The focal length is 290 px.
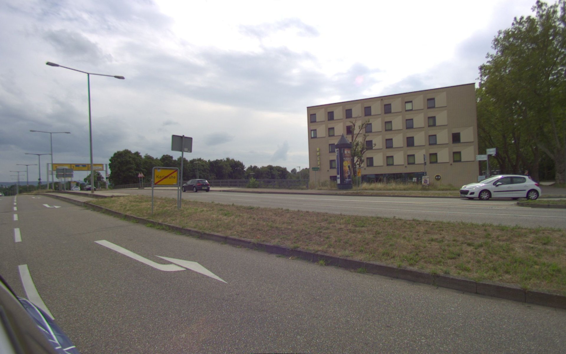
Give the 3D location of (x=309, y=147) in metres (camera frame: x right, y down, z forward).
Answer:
(5.54, -4.87, 52.73)

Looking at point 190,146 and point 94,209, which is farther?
point 94,209

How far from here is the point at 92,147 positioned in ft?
82.2

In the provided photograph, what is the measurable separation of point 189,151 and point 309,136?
4235cm

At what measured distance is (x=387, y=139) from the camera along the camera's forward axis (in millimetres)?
47653

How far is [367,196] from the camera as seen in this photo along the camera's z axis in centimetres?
2178

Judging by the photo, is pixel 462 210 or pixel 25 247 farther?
pixel 462 210

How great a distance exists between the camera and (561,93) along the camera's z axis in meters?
35.8

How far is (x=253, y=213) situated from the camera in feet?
31.7

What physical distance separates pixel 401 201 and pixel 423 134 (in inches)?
1314

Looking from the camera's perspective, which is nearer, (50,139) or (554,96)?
(554,96)

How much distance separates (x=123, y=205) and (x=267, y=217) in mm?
9617

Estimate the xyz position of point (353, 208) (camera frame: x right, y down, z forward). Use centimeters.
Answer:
(310, 132, 1214)

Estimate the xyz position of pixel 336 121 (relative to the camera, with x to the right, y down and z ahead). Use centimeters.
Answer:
(1006, -917, 5077)

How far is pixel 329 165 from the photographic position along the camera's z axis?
51.4 metres

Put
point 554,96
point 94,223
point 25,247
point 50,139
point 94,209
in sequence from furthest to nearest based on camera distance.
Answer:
point 50,139 > point 554,96 > point 94,209 > point 94,223 > point 25,247

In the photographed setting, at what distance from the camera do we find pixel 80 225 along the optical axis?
33.2 ft

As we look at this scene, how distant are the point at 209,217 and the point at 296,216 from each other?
2.99 meters

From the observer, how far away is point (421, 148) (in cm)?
4551

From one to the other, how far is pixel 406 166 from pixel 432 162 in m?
3.70

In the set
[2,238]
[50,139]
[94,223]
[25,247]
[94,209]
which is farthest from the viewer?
[50,139]

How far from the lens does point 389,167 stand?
155ft

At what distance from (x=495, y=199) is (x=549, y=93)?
26.0m
